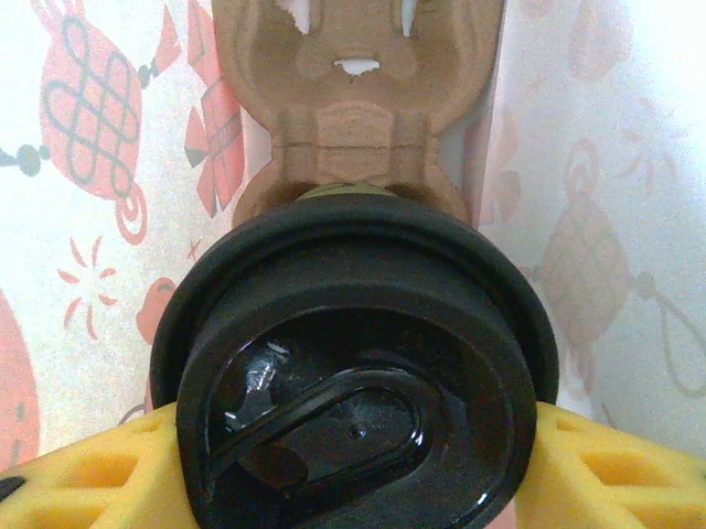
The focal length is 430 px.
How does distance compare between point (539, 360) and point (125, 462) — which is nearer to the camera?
point (125, 462)

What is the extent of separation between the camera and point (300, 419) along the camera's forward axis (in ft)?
0.254

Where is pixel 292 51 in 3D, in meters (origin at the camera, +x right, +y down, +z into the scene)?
(-0.024, -0.085, 0.167)

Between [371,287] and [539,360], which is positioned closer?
[371,287]

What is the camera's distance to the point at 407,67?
17.4 centimetres

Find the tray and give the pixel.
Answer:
(353, 110)

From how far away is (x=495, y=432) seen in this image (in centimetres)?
7.9

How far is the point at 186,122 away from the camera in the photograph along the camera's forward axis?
143 mm

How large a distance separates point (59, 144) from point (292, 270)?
0.184ft

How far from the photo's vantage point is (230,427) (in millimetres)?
81

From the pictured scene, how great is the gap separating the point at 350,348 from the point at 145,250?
2.89 inches

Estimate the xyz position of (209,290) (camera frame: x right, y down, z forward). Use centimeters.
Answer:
(-2.8, 0.4, 8.3)

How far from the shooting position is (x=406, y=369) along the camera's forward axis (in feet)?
0.257

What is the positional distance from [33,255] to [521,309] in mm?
94

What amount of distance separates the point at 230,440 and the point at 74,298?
46mm

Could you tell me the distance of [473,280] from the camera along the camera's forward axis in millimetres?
85

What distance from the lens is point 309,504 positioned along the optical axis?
8.5 centimetres
